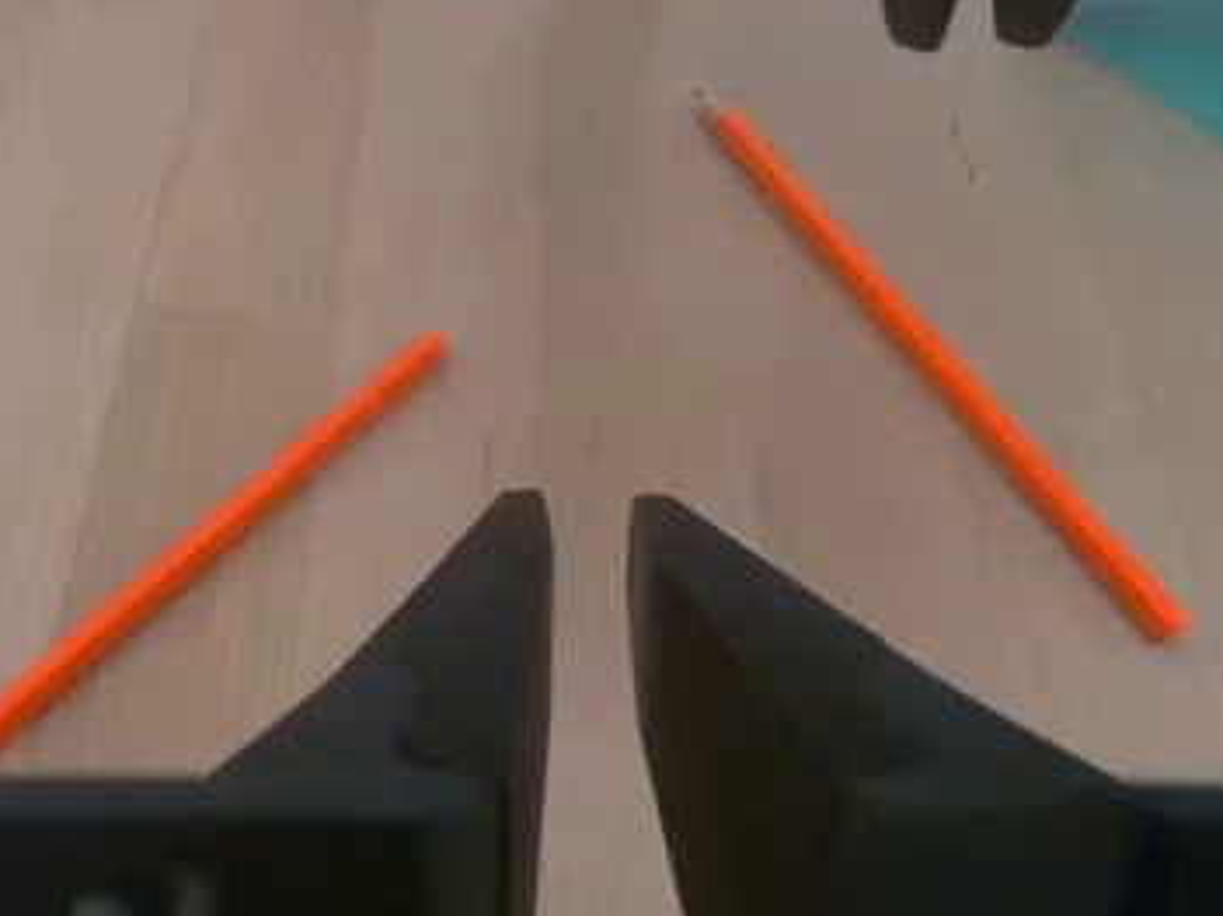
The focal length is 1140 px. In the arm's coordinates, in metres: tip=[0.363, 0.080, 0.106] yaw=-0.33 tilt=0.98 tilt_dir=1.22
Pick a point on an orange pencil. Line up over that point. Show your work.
Orange pencil: pixel (1047, 492)
Going straight down, the gripper lands at: (532, 846)
Offset right in the image: about 0.113 m
Offset up in the image: about 0.072 m
Image right, in the arm's axes = (cos(yaw), sin(yaw)) = (cos(-0.33), sin(-0.33)) = (0.946, -0.324)
Image up, in the arm's axes = (-sin(yaw), cos(yaw)) = (0.324, 0.946)
Move = offset right * image right + offset up * image up = 0.113 * (0.946, -0.324) + 0.072 * (0.324, 0.946) = (0.130, 0.031) m
New position = tip + move = (0.363, 0.080) + (0.130, 0.031) = (0.493, 0.111) m
Distance to move = sqrt(0.130^2 + 0.031^2) = 0.134 m
Lined up before moving (within 0.02 m)? 0.134 >= 0.02, so no
